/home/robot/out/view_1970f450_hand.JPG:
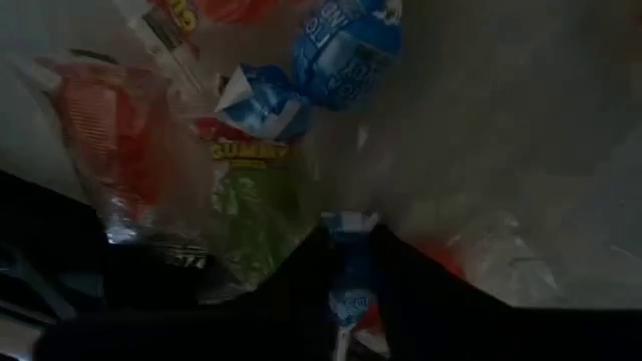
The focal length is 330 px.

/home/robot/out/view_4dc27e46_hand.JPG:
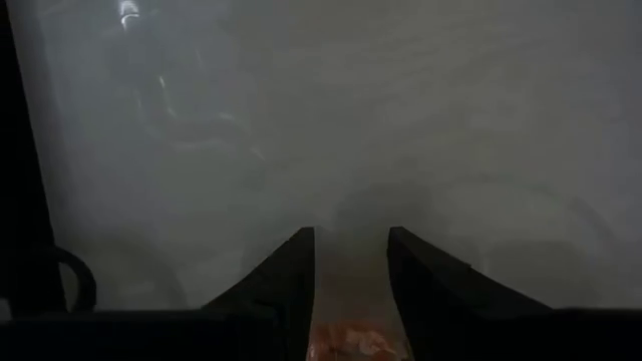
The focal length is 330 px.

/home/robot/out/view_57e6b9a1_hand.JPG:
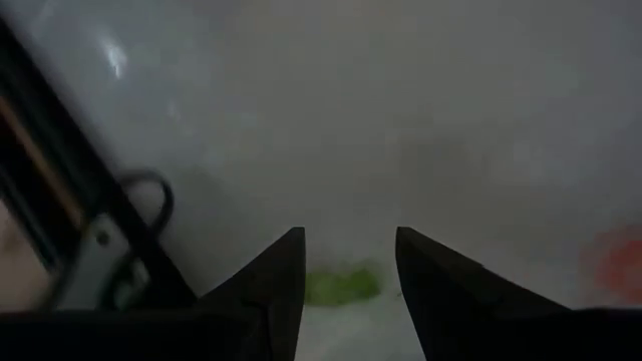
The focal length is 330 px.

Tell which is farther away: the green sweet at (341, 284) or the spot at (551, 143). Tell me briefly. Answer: The green sweet at (341, 284) sits farther back.
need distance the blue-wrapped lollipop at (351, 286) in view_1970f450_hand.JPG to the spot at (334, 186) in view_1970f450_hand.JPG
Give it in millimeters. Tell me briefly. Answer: The distance is about 30 millimetres.
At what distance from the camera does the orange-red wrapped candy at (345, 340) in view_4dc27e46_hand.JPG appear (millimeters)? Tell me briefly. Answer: About 106 millimetres.
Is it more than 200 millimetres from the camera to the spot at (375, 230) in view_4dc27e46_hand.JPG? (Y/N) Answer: N
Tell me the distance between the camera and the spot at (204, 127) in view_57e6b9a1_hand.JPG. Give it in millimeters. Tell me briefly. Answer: 195 millimetres, roughly.
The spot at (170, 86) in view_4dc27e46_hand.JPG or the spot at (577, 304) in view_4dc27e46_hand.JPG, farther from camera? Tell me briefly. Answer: The spot at (170, 86) in view_4dc27e46_hand.JPG is further.
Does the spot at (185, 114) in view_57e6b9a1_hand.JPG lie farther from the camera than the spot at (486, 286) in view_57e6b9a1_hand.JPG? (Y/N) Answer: Y
